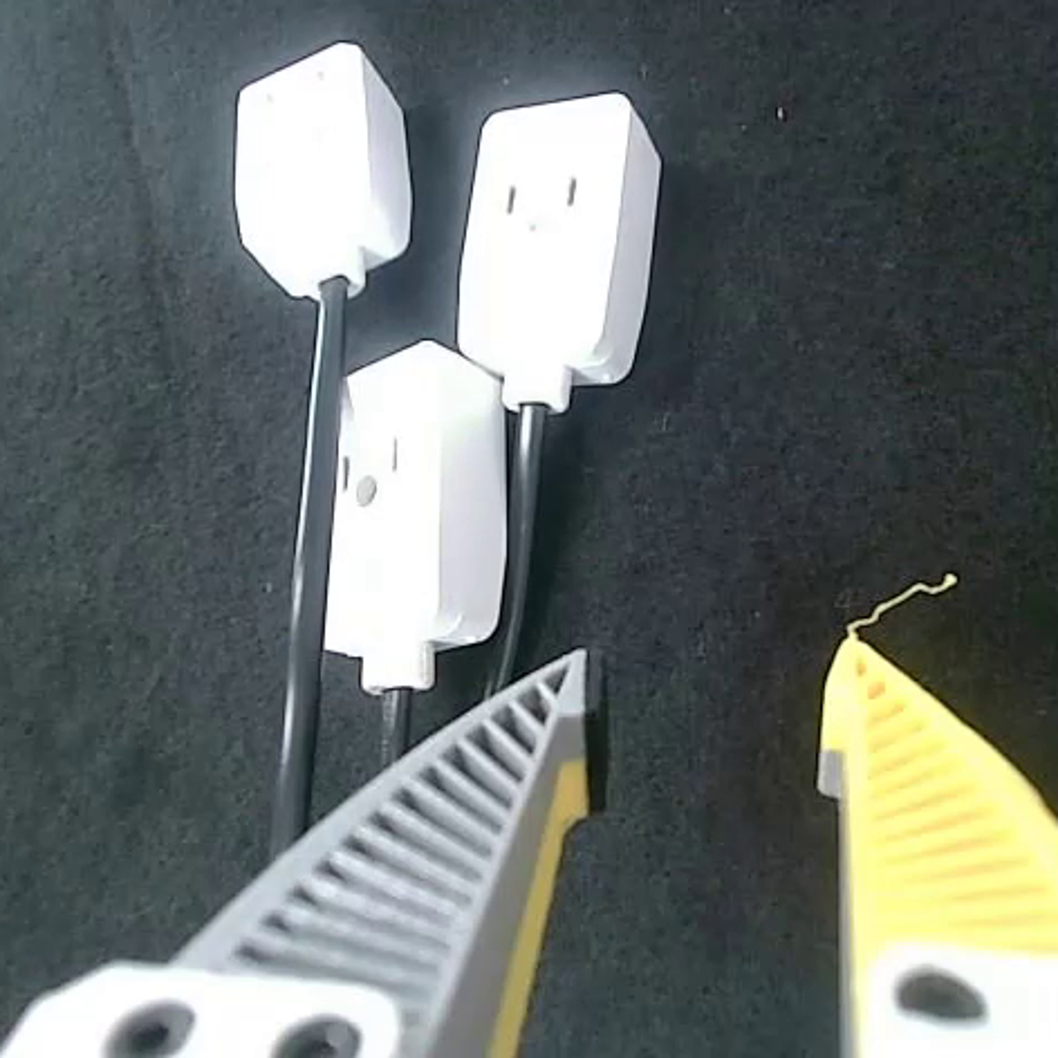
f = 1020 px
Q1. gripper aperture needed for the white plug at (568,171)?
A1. A grasp on the white plug at (568,171) requires a jaw opening of about 3.2 cm.

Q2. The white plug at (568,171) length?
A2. End to end, the white plug at (568,171) spans about 5.4 cm.

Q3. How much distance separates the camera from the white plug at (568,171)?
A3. The camera's distance to the white plug at (568,171) comes out to 17.6 cm.

